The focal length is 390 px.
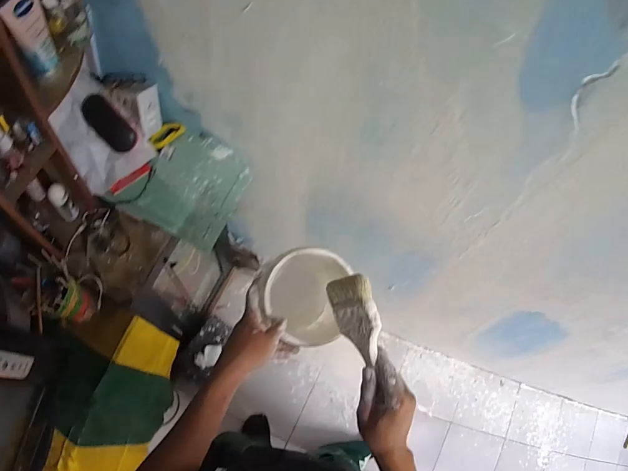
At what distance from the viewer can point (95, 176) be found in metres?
0.73

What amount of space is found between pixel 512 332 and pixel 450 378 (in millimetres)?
448

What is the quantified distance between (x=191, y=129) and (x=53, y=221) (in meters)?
0.37

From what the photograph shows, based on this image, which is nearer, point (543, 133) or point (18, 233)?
point (543, 133)

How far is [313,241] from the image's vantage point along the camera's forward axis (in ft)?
3.41

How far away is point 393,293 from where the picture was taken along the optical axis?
1.14 m

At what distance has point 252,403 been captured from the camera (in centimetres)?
128.3

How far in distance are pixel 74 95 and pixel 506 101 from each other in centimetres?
83.6

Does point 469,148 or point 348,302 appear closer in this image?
point 348,302

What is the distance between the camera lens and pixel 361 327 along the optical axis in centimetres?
44.0

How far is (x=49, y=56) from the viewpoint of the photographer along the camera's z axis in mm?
447

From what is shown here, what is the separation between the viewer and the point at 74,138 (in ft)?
2.29

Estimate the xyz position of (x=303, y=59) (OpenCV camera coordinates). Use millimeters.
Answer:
(-17, -265, 536)

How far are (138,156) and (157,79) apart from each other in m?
0.17

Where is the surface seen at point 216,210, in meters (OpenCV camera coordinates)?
(-0.203, -0.052, 0.783)

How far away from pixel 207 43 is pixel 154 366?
75.1cm

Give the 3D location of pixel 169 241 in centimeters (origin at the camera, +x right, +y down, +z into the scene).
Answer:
(-28.9, 1.3, 72.9)

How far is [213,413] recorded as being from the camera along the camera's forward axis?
1.325 ft

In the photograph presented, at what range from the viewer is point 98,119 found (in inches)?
27.74

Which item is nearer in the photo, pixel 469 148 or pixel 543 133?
pixel 543 133

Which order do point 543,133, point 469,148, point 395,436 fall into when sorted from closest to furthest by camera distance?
point 395,436 → point 543,133 → point 469,148

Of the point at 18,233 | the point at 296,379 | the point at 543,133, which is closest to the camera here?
the point at 543,133

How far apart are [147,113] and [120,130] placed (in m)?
0.07
